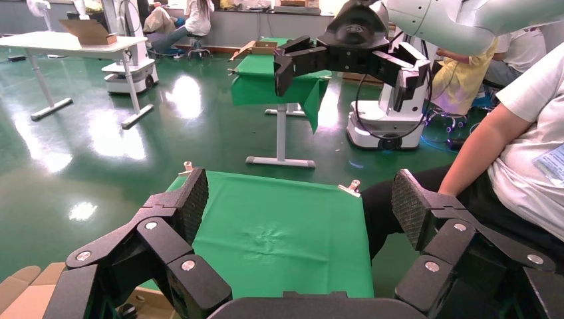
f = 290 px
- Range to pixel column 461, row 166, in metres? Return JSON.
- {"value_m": 0.7}
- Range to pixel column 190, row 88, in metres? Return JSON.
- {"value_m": 3.5}
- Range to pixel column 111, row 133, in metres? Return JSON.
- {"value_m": 2.5}
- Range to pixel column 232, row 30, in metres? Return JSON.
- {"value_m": 4.6}
